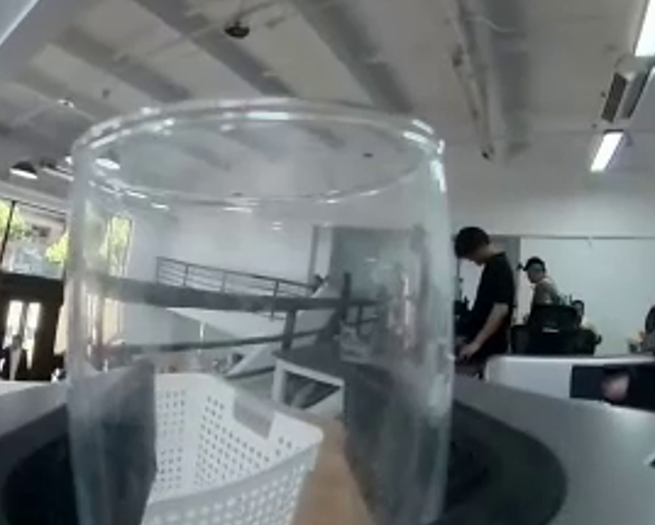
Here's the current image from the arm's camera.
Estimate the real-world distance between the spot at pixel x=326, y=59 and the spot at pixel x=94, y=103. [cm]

371.9 cm

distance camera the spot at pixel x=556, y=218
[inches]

213.3 in

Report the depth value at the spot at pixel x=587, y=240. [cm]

520.2 cm

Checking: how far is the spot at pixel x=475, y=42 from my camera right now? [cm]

310.8 cm

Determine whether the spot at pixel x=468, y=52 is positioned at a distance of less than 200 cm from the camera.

no

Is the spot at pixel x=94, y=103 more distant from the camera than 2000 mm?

yes

